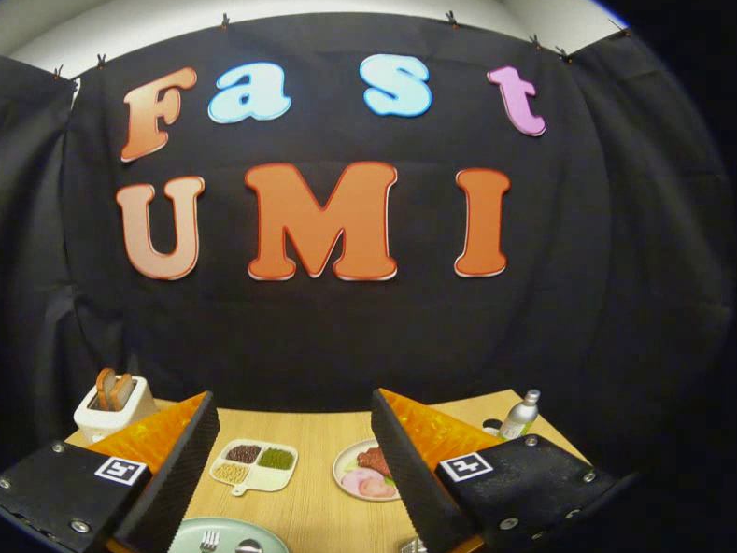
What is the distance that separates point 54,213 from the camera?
55.8 cm

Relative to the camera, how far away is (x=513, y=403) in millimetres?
716

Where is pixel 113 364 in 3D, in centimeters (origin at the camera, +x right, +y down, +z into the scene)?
(-82.3, 36.0, 71.8)

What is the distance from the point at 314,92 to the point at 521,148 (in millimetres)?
572

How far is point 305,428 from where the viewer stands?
0.645m

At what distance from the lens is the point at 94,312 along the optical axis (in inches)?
26.94

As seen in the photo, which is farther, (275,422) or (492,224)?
(492,224)

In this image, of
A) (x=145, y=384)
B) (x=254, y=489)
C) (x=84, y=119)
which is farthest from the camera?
(x=84, y=119)

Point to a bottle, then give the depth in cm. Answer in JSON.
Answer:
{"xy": [519, 414], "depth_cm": 47.3}

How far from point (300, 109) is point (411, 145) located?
0.286 meters

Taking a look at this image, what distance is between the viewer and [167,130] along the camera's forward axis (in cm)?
60.3

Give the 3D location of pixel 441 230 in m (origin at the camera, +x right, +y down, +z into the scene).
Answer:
(0.179, -0.124, 0.718)

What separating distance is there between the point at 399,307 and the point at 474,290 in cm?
20.6

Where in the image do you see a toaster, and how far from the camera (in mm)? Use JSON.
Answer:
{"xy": [115, 402], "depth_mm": 373}

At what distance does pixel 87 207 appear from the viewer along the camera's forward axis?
61.8 centimetres

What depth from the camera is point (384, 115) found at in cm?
64.8

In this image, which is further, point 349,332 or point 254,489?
point 349,332

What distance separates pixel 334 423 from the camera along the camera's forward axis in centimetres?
67.3

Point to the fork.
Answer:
[205, 546]

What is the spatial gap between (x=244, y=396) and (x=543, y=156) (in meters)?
1.179

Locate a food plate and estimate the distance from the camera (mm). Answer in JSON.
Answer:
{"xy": [362, 481], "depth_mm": 445}

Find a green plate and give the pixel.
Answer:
[269, 548]

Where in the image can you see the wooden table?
[316,500]
